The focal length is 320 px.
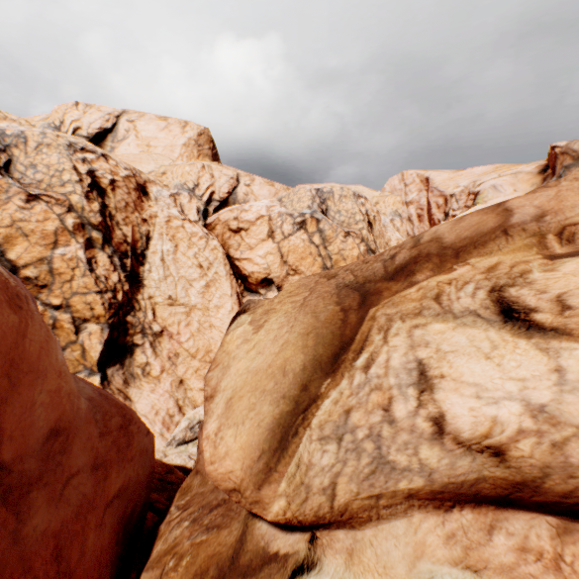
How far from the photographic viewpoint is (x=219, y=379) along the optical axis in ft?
17.9

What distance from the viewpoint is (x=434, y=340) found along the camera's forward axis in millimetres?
4805

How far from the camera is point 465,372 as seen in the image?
372 centimetres

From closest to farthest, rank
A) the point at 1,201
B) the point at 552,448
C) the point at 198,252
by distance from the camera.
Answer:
the point at 552,448
the point at 1,201
the point at 198,252

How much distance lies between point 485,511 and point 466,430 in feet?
3.76

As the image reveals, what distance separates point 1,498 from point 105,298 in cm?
2060

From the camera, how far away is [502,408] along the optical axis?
317 centimetres

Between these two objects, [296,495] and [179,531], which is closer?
[296,495]

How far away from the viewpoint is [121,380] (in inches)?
915

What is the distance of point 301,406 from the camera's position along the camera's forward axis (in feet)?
14.5

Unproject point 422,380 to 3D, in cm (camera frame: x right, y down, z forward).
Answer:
(166, 114, 398)

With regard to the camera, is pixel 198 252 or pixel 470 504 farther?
pixel 198 252

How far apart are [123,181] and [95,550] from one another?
26.9 meters

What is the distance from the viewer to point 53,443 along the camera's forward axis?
509 cm

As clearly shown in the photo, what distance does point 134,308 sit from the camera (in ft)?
80.3

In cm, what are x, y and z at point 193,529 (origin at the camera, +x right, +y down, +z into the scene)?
(-179, 445, 590)

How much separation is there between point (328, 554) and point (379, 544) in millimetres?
765

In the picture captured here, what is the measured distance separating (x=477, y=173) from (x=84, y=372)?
49.7m

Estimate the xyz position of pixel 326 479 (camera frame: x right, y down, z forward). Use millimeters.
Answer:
(440, 2296, 3842)

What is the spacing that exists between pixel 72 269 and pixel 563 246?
25137mm

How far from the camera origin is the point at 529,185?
3487 cm

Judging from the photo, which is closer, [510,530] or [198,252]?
[510,530]

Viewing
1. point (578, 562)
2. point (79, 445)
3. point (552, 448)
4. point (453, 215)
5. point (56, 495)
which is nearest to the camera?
point (552, 448)
